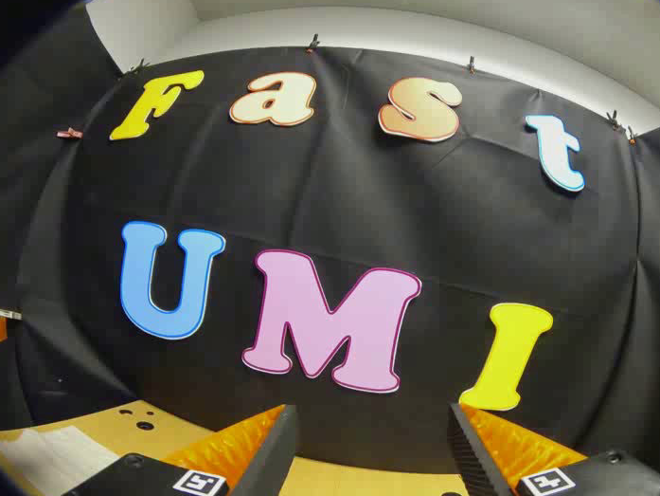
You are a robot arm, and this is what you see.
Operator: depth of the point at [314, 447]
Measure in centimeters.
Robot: 61.8 centimeters
